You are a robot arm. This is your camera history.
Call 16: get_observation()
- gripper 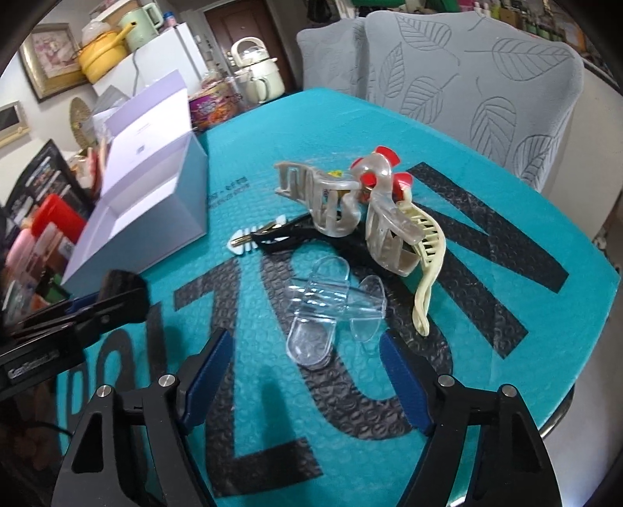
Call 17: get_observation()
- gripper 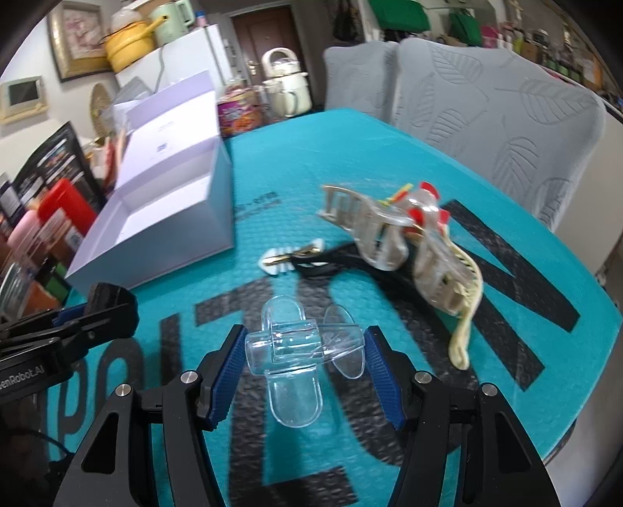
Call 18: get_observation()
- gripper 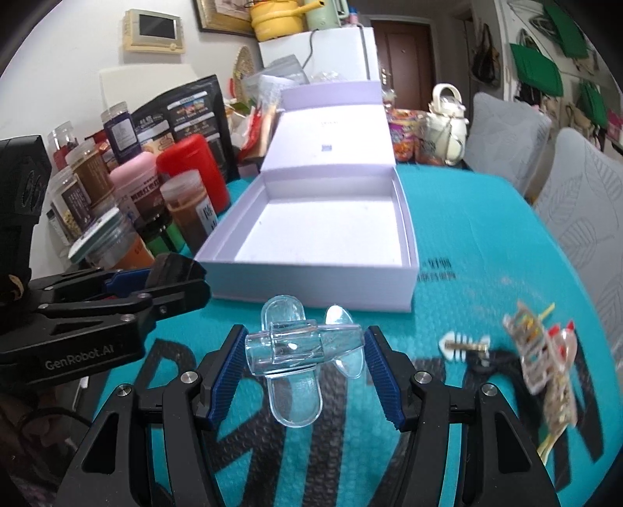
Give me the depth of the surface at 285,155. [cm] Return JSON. {"answer_cm": 38.5}
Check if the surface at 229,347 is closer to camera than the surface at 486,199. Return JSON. {"answer": true}
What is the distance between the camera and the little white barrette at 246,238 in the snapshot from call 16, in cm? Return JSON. {"answer_cm": 19.9}
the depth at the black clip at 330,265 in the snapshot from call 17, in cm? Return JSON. {"answer_cm": 18.5}
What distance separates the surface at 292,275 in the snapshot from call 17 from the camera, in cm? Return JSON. {"answer_cm": 18.9}
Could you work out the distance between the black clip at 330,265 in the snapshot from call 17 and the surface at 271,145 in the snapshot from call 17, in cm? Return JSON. {"answer_cm": 29.2}
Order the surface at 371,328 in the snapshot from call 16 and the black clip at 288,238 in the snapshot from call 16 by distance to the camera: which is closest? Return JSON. {"answer": "surface at 371,328 in the snapshot from call 16"}
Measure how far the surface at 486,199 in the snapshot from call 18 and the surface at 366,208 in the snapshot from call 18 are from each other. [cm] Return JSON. {"answer_cm": 22.6}
